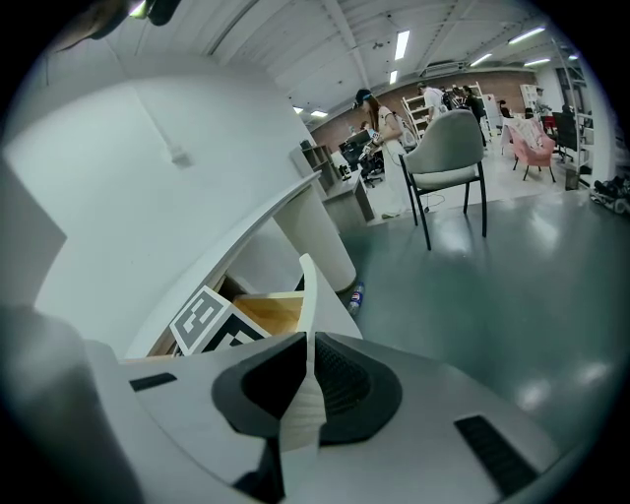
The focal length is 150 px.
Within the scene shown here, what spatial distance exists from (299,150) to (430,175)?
1189 millimetres

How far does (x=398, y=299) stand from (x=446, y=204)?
1271 mm

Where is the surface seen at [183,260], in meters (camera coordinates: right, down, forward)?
(-0.653, 0.009, 0.621)

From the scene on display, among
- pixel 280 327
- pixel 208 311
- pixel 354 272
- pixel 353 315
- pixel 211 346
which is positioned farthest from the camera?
pixel 354 272

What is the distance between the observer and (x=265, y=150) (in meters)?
1.136

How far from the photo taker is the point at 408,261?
93.1 cm

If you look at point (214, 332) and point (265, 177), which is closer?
point (214, 332)

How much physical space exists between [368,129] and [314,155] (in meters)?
2.905

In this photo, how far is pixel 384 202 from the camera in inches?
88.53

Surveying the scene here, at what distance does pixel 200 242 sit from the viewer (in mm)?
699

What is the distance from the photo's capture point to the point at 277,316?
381 mm

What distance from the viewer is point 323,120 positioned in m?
4.027

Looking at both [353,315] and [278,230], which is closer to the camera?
[353,315]

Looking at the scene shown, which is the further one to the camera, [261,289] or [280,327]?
[261,289]

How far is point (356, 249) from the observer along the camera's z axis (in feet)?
4.403

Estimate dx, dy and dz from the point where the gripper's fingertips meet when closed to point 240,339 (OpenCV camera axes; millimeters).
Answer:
(-64, 27, 22)

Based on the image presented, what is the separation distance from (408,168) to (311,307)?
3.137ft

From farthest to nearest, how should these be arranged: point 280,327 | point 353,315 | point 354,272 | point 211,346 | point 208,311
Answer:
point 354,272 → point 353,315 → point 280,327 → point 208,311 → point 211,346

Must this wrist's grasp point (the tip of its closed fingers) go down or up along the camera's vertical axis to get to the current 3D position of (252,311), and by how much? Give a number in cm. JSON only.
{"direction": "down", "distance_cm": 10.7}

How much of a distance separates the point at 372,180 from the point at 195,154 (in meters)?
3.679

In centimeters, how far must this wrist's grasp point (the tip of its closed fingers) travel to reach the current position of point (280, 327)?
31.1

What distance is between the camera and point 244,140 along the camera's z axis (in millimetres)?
968

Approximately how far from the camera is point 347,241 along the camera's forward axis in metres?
1.512

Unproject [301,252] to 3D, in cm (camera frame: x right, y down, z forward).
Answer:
(-6.4, -3.6, 90.5)

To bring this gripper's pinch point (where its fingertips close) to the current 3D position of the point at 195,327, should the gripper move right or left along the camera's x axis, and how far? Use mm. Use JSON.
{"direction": "left", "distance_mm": 105}

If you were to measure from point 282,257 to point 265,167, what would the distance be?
0.778 meters

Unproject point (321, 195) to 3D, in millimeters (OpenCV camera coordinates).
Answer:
(99, -686, 1549)
